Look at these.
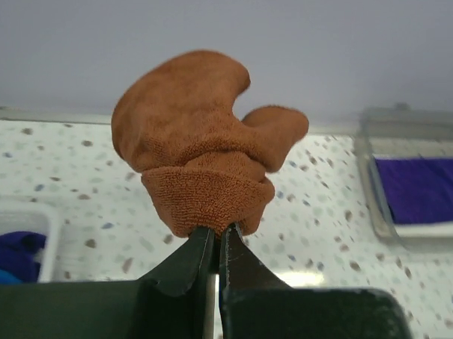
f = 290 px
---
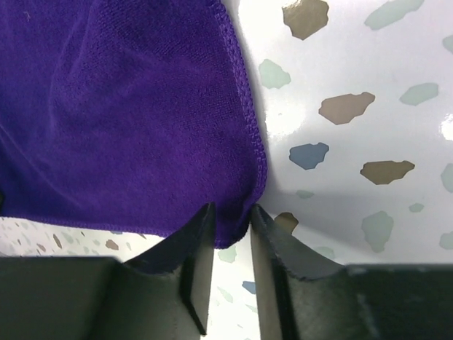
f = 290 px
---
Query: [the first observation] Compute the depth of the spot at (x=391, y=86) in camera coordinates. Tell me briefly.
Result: Roughly 57.6 cm from the viewpoint.
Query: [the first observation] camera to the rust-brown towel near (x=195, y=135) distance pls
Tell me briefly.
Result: Looks like 14.4 cm.
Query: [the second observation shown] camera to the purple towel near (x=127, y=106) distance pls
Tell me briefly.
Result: Approximately 16.7 cm.
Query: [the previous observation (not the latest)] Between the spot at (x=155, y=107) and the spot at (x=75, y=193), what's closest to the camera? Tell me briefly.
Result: The spot at (x=155, y=107), I think.
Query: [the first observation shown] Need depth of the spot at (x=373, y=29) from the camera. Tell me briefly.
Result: Its depth is about 45.4 cm.
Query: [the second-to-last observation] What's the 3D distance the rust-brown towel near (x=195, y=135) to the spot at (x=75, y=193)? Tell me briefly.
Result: About 47.8 cm apart.
